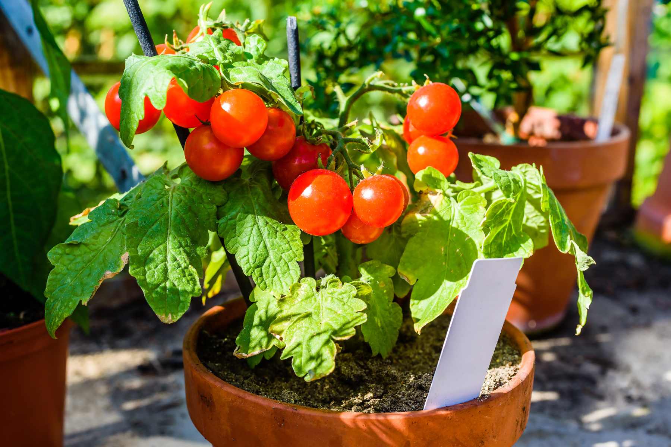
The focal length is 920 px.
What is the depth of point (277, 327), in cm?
48.2
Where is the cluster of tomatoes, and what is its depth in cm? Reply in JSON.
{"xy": [301, 155], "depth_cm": 48.4}
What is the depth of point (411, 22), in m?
0.744
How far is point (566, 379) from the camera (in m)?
0.826
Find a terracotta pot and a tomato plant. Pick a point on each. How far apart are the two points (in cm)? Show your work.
Terracotta pot: at (580, 202), depth ≈ 86.8 cm
Tomato plant: at (302, 205), depth ≈ 45.7 cm
Difference across the image ≈ 24.7 cm
Depth difference = 86.8 - 45.7 = 41.1 cm
Total distance = √(difference across the image² + depth difference²) = √(24.7² + 41.1²) = 48.0 cm
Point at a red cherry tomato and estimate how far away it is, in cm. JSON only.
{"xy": [319, 202], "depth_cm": 45.3}
